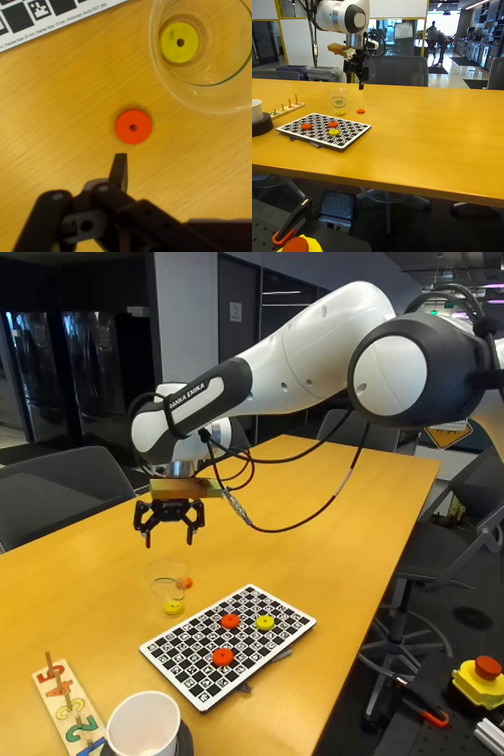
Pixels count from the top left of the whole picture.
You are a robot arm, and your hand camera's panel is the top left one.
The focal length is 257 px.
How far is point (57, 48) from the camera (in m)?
0.238
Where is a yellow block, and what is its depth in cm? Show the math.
Pixel: (186, 49)
Opposite edges: (177, 21), (181, 63)
Size in pixels = √((181 - 177)² + (63 - 21)²) = 42 px
Actual size ≈ 3.8 cm
Distance = focal length × actual size / size in pixels = 257 × 3.8 / 42 = 23.3 cm
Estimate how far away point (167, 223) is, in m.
0.086
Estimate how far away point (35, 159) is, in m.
0.265
